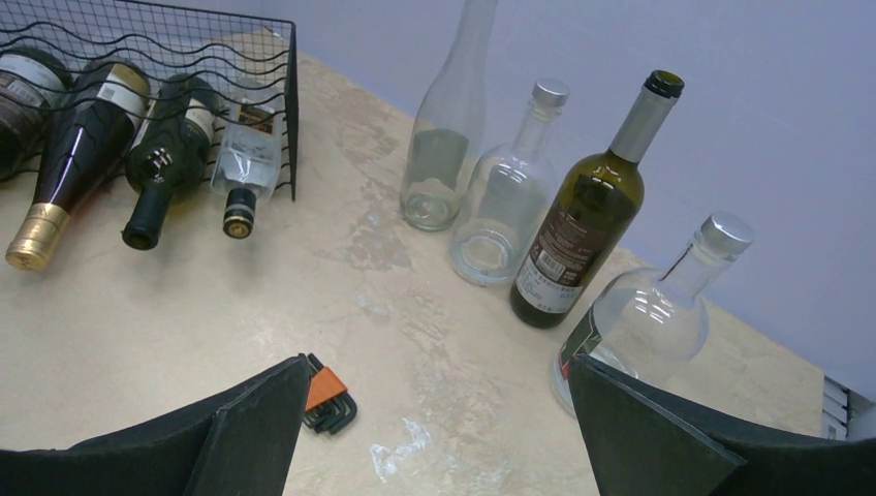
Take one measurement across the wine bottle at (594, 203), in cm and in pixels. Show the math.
Real span: about 28.7 cm
Edge pixels: (519, 317), (679, 77)
Span in the image = sqrt((679 - 519)^2 + (317 - 77)^2) = 288 px
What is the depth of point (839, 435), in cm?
53.3
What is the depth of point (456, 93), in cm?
47.7
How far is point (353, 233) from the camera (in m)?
0.56
